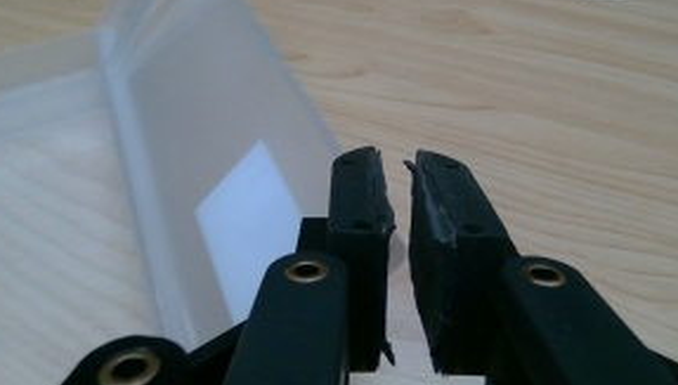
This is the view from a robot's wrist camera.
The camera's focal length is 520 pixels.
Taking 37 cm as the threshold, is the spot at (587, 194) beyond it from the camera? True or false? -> False.
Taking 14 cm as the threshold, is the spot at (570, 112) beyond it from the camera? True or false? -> True.
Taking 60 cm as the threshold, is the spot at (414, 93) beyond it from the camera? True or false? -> False.
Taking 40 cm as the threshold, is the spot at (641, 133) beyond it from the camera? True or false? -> False.
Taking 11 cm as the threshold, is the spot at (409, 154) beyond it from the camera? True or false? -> True.
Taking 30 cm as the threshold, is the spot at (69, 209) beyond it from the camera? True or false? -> False.
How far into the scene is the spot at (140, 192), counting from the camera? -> 20.3 cm.
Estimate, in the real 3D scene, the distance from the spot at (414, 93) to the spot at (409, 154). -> 4.1 cm.
